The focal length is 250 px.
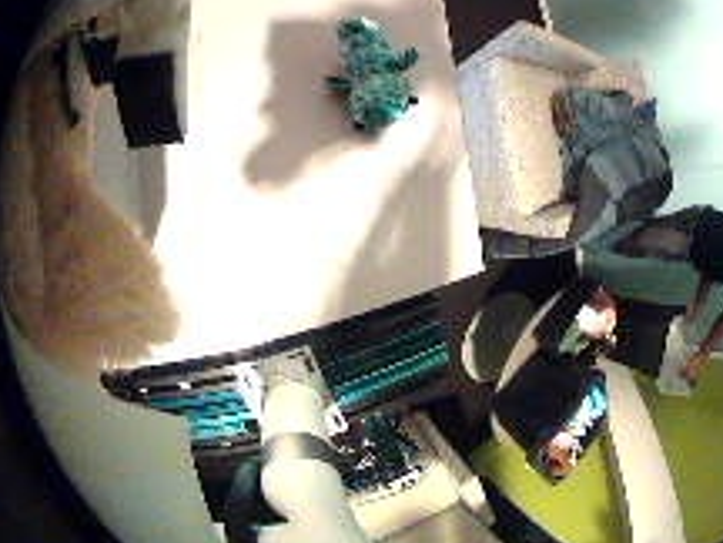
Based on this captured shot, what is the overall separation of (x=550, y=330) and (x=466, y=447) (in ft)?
4.581

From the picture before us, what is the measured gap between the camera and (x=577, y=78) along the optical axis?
26.17 inches

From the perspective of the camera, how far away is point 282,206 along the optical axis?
0.325 metres

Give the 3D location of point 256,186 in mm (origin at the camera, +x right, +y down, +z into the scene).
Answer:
(-139, -101, 312)

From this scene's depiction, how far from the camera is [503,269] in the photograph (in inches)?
52.92

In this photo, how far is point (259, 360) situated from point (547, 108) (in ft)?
4.094

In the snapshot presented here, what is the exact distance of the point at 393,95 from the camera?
25.5 cm

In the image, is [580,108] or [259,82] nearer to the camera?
[259,82]

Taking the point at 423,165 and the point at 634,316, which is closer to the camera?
the point at 423,165

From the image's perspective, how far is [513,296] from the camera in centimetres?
137.3

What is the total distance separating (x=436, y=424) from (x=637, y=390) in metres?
1.339

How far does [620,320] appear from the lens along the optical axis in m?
0.815

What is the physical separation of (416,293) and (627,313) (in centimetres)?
130.9

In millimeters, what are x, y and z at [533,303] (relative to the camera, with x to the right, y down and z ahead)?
(1150, 266, 1459)

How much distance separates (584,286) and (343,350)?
1.008m

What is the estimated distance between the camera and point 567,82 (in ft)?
2.240

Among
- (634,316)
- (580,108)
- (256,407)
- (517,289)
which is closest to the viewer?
(256,407)

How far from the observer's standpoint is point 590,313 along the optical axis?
737mm

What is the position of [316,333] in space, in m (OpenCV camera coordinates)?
(-0.074, 0.098, 0.414)

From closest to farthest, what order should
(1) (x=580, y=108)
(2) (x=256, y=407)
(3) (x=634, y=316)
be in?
(2) (x=256, y=407)
(1) (x=580, y=108)
(3) (x=634, y=316)

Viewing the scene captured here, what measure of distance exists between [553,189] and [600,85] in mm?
613

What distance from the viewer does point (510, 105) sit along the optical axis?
66.8cm

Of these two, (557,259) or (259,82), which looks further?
(557,259)
